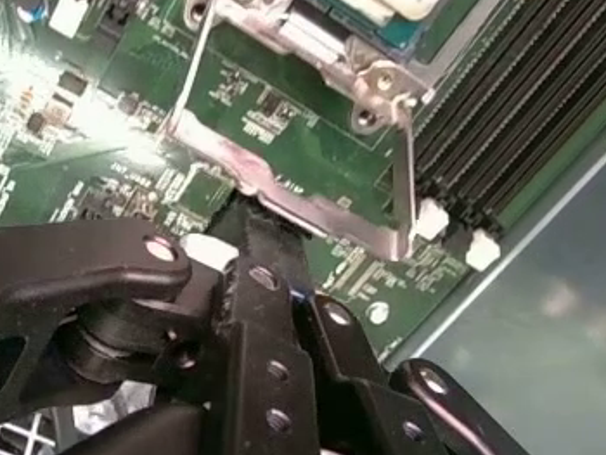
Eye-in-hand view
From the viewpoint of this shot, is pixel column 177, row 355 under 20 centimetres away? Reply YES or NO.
YES
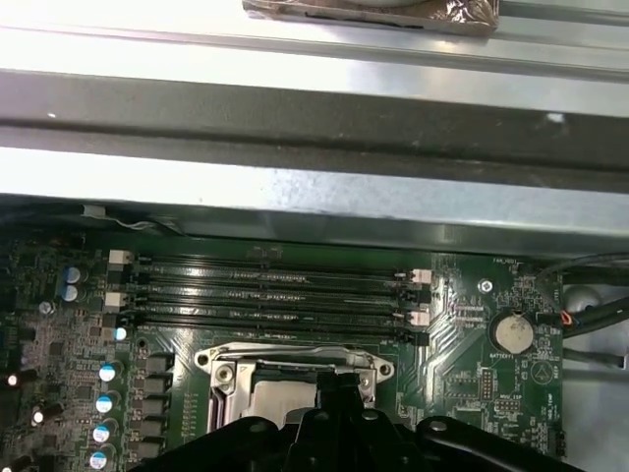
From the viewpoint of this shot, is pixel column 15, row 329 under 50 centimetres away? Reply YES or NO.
YES
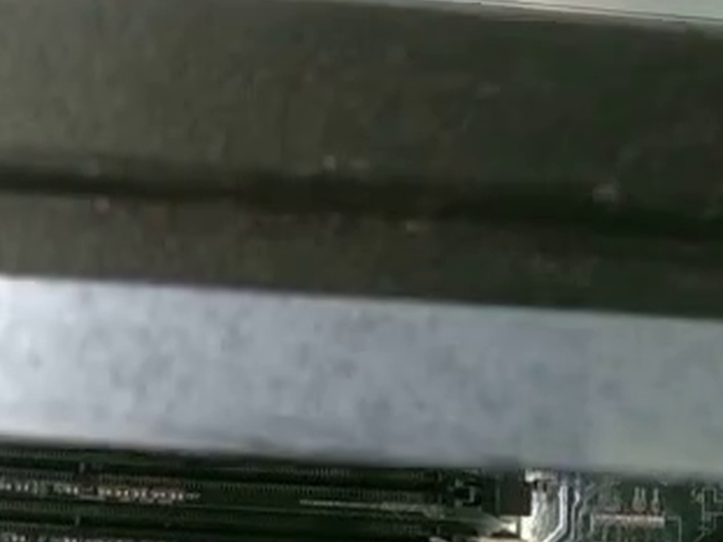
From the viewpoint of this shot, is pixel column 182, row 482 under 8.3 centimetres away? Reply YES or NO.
NO
